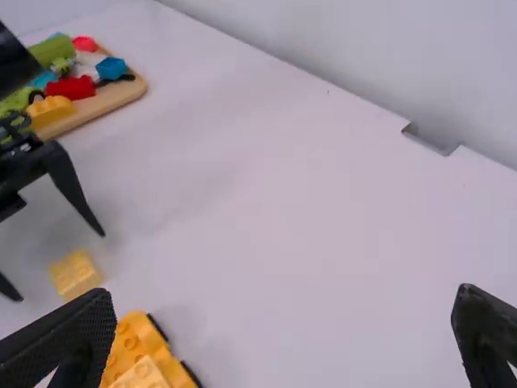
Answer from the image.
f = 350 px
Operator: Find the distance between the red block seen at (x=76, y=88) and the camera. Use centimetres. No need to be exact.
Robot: 51cm
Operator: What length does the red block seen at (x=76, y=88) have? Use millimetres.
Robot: 68mm
